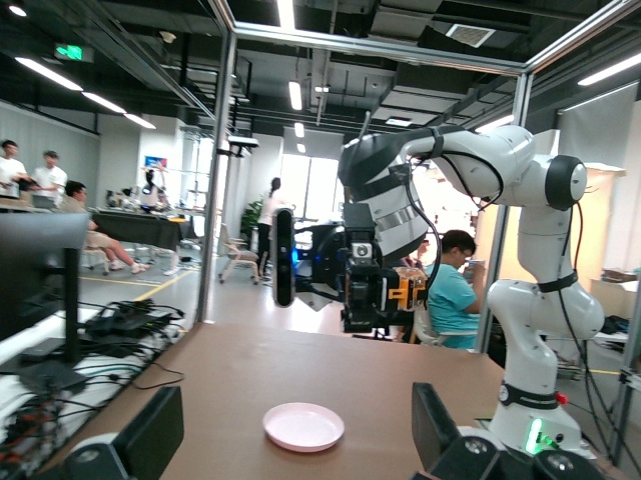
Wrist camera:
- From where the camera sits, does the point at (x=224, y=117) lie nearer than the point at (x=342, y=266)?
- no
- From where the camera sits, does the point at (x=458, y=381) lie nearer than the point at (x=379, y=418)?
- no
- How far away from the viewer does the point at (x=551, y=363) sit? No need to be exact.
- about 91 centimetres
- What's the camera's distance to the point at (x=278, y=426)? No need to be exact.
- about 90 centimetres
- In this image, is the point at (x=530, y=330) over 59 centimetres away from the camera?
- yes
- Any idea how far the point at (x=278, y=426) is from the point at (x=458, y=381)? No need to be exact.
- about 70 centimetres
